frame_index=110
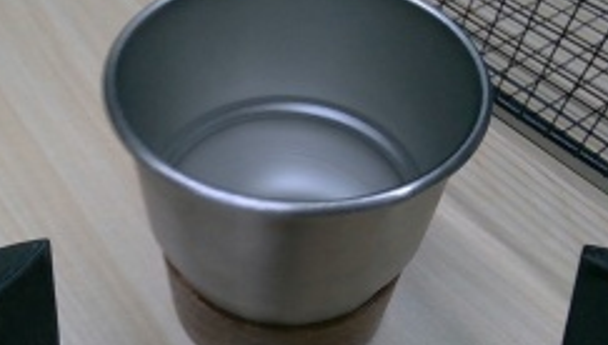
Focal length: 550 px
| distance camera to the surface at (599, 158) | 22 cm |
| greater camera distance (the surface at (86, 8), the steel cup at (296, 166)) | the surface at (86, 8) |
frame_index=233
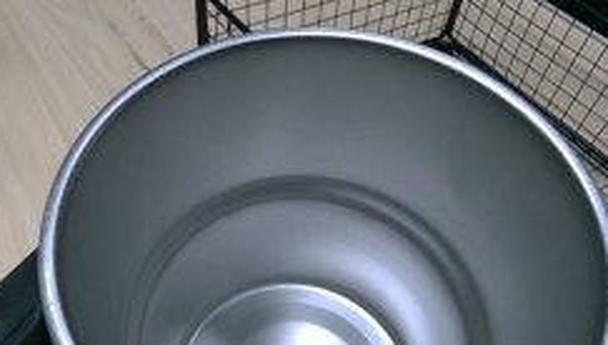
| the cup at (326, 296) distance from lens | 12 cm |
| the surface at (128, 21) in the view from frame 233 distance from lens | 43 cm |
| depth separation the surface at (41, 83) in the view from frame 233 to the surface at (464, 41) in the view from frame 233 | 7 cm |
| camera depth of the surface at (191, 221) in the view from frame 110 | 10 cm |
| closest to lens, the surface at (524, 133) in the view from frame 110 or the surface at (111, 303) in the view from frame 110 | the surface at (111, 303) in the view from frame 110 |
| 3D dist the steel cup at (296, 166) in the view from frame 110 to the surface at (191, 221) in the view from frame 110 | 7 cm |
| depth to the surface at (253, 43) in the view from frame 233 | 8 cm |
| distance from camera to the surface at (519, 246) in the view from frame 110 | 19 cm |
